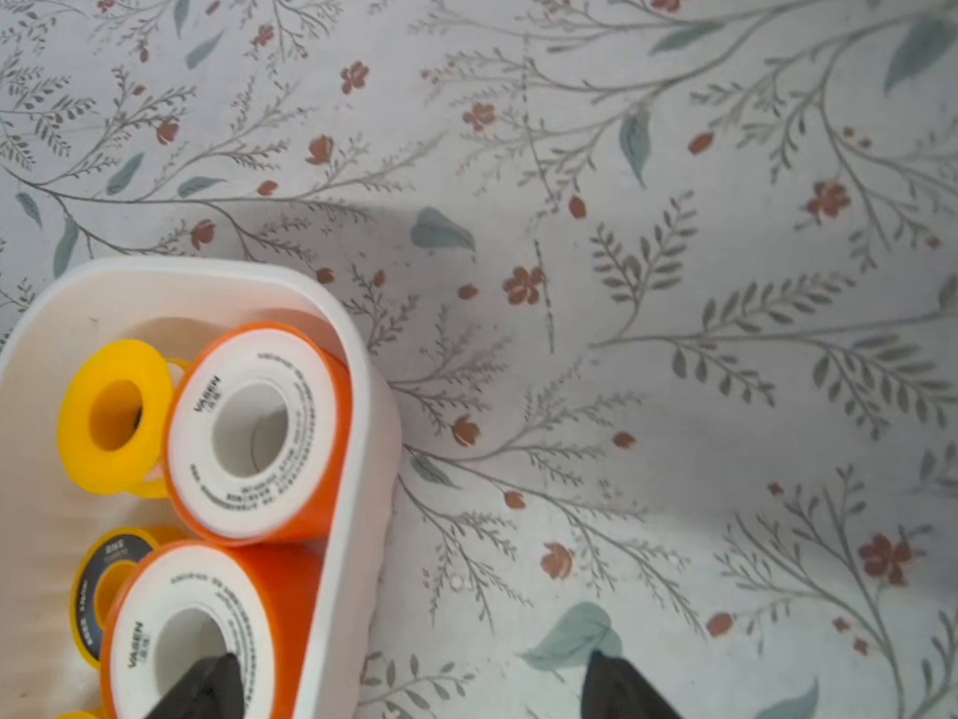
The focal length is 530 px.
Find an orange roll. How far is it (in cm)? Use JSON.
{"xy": [260, 413], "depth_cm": 19.5}
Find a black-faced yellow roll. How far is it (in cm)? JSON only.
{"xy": [123, 548], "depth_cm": 22.8}
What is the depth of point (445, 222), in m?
0.24
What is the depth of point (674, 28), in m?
0.23
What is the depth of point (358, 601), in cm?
17.1
